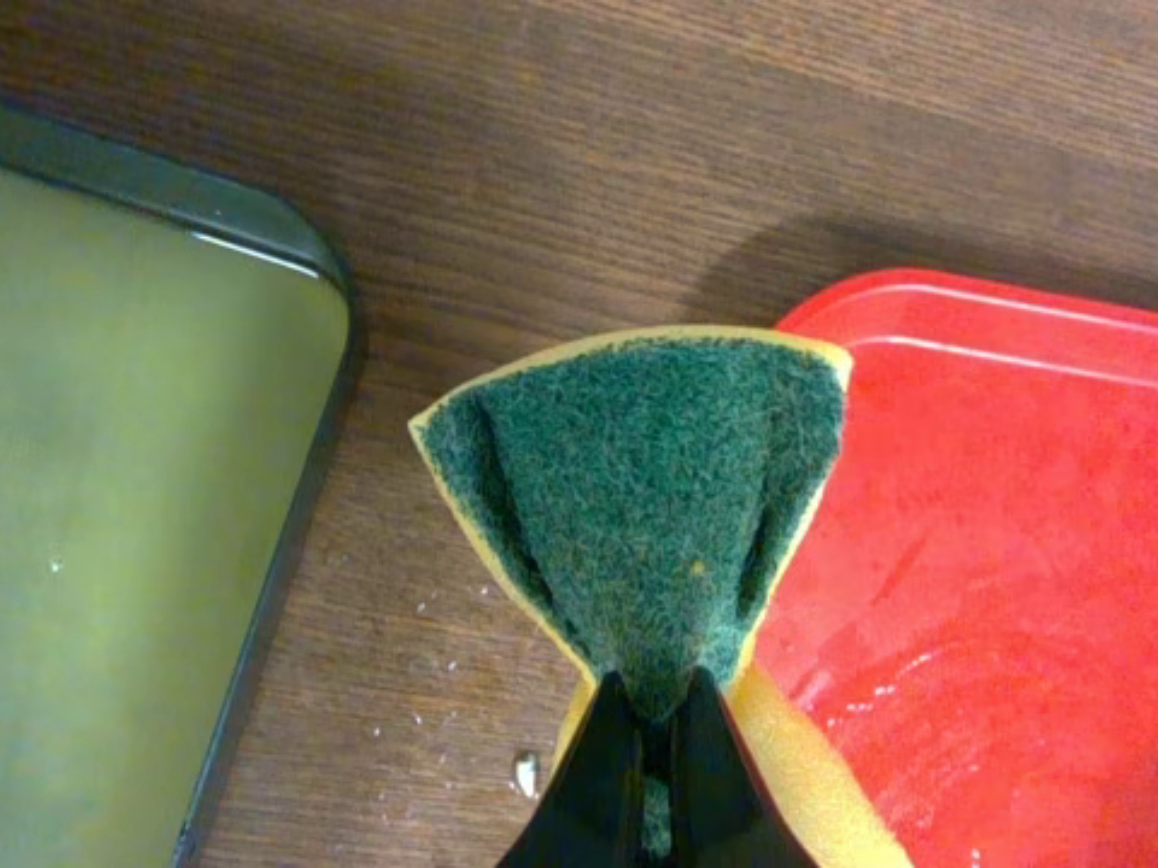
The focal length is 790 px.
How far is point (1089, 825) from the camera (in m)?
0.214
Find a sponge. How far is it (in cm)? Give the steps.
Position in the image: (628, 456)
Endpoints: (499, 579), (837, 444)
Size in pixels = √((837 - 499)² + (579 - 444)²) = 364 px
True size ≈ 4.5 cm
Distance = focal length · true size / size in pixels = 790 · 4.5 / 364 = 9.8 cm
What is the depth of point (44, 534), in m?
0.180
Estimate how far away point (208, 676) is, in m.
0.184
